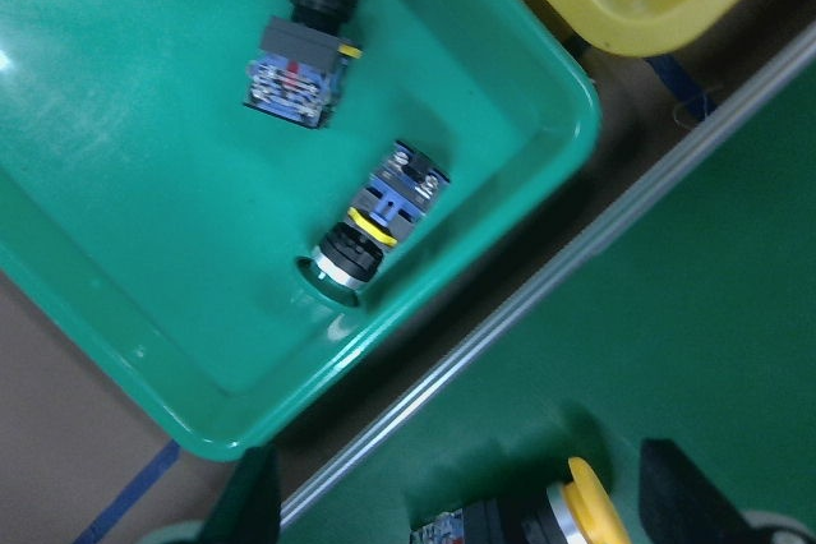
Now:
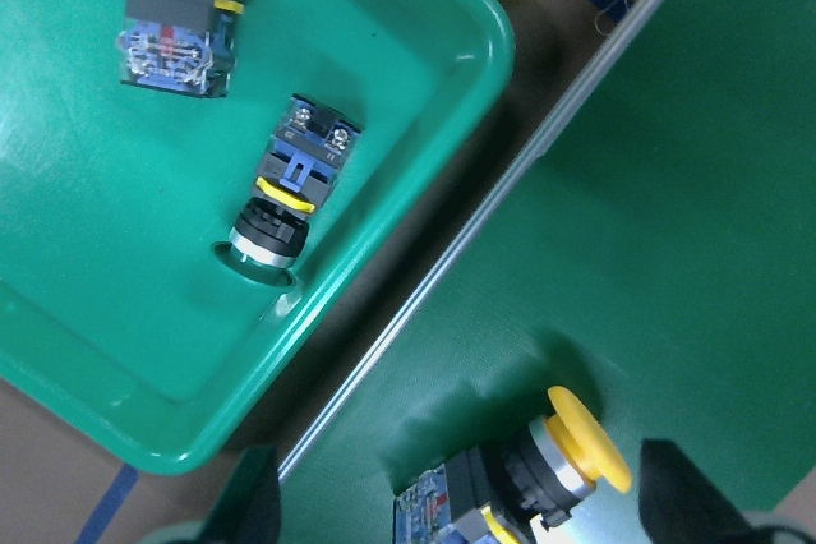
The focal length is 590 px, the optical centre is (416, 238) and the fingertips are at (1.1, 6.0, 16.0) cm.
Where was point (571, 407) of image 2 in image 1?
[588, 479]
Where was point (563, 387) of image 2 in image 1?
[583, 459]
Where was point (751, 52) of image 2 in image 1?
out of view
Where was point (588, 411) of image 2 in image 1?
[601, 484]
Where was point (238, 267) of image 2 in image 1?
[315, 282]
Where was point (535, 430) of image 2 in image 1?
[552, 495]
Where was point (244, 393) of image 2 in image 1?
[297, 398]
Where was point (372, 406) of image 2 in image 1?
[408, 446]
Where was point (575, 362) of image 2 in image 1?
[595, 437]
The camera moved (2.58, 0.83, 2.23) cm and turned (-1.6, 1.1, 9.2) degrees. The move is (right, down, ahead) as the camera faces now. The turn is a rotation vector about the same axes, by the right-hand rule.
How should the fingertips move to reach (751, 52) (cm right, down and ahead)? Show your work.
In image 1: out of view, so can't triangulate
Depth by eye: about 18.6 cm
Right of the camera = (x - centre x) * depth / focal length = (751 - 416) * 18.6 / 590 = 10.6 cm
Down from the camera = (y - centre y) * depth / focal length = (52 - 238) * 18.6 / 590 = -5.9 cm
Offset = (right, down, depth) - fingertips = (10.6, -5.9, 18.6) - (1.1, 6.0, 16.0) = (9.5, -11.9, 2.6) cm
Would closing now pinch that exact spot? no
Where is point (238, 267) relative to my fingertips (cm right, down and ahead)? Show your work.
In image 1: (315, 282)
Lens distortion: small
Corrected for the turn = (315, 282) rotated by (1.6, -1.1, -9.2) degrees = (311, 282)
Disparity in x = 311 - 238 = 73 px
Pixels from centre = 311 - 416 = -105 px
Depth = (focal length * move right - pixels from centre * move ahead) / disparity = (590 * 2.58 - (-105) * 2.23) / 73 = (1522.2 - (-234.15)) / 73 = 1756.35 / 73 = 24.1 cm
Right of the camera = (x - centre x) * depth / focal length = (238 - 416) * 24.1 / 590 = -7.3 cm
Down from the camera = (y - centre y) * depth / focal length = (267 - 238) * 24.1 / 590 = 1.2 cm
Offset = (right, down, depth) - fingertips = (-7.3, 1.2, 24.1) - (1.1, 6.0, 16.0) = (-8.4, -4.8, 8.1) cm
Would closing now pinch that exact spot? no
